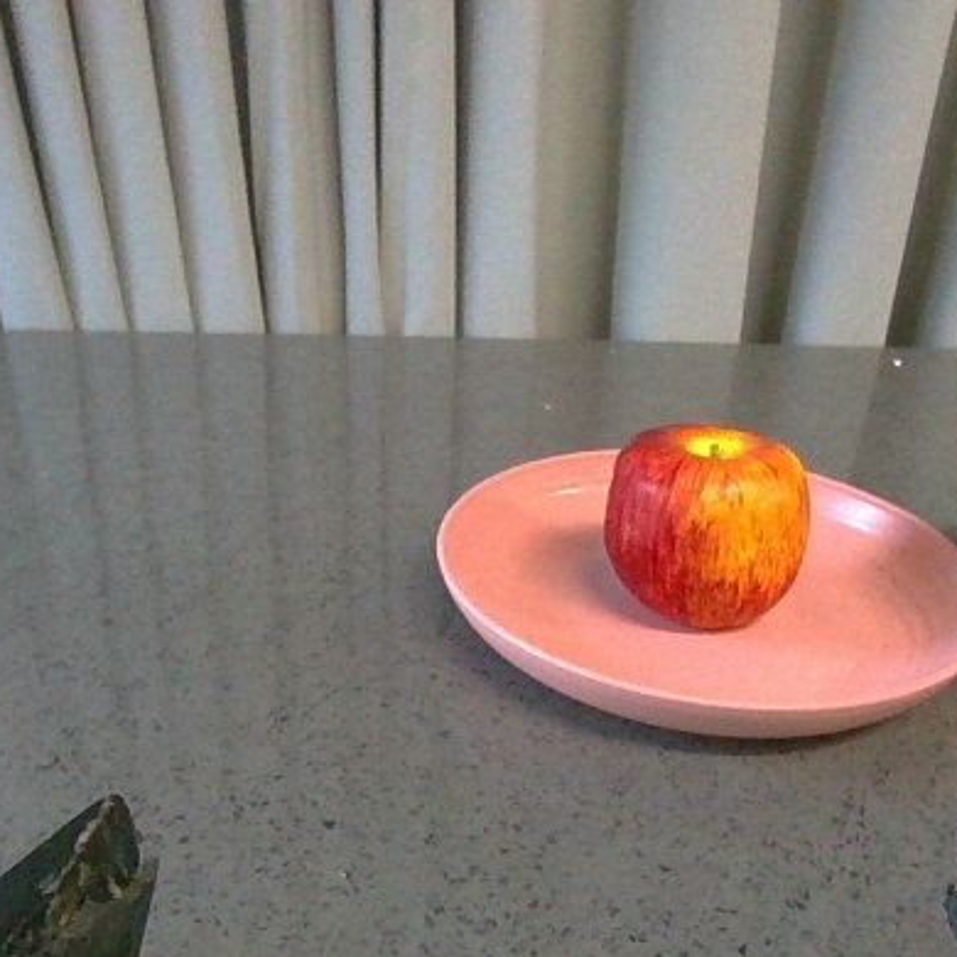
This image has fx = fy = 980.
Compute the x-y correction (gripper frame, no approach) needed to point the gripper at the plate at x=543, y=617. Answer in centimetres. Right: 2.7cm and down: 11.3cm
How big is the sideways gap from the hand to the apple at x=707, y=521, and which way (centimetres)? Right: 7.6cm
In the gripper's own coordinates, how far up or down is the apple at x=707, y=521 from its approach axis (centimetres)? Down: 6.6cm
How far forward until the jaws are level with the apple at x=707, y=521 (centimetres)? 21.0cm
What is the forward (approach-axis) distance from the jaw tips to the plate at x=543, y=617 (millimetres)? 227mm
